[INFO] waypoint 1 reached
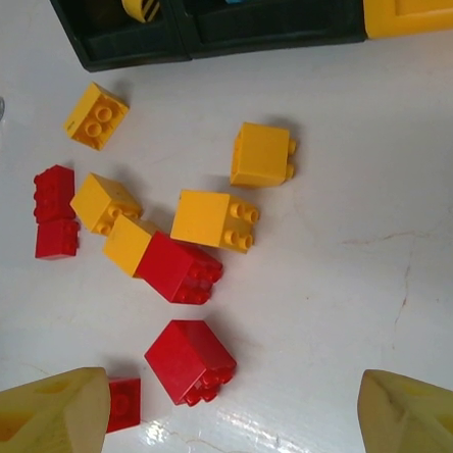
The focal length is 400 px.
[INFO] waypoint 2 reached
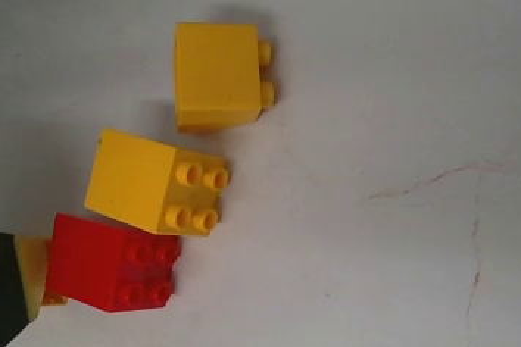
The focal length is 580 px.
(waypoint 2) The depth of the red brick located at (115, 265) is 214 mm.
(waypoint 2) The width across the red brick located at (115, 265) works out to 32 mm.
